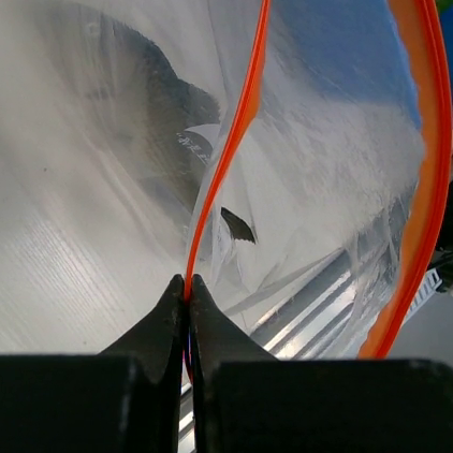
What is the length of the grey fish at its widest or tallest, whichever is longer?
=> 14.8 cm
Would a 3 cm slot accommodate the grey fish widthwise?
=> Nope
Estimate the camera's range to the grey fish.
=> 32.5 cm
